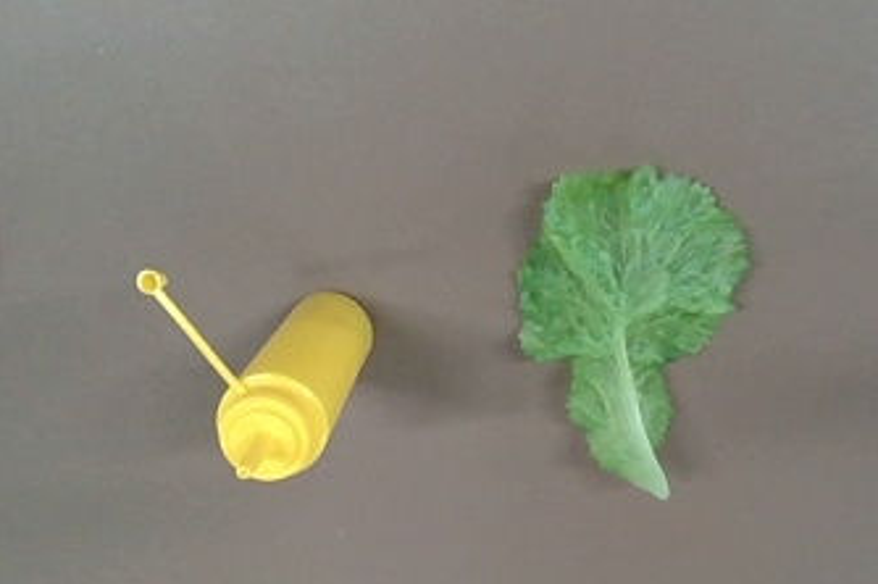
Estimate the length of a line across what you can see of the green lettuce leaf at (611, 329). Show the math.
Physical size ≈ 13.9 cm
Edge pixels: (577, 425), (667, 175)
Size in the image = √((667 - 577)² + (425 - 175)²) = 266 px
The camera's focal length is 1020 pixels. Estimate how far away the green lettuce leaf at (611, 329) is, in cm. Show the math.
Distance from the camera = focal length × physical size / size in the image = 1020 × 13.9 / 266 = 53.3 cm
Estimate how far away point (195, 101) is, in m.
0.522
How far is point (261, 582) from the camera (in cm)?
61.6
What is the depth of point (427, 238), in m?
0.541
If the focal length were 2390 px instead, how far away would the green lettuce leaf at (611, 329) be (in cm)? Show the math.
Distance from the camera = focal length × physical size / size in the image = 2390 × 13.9 / 266 = 124.9 cm
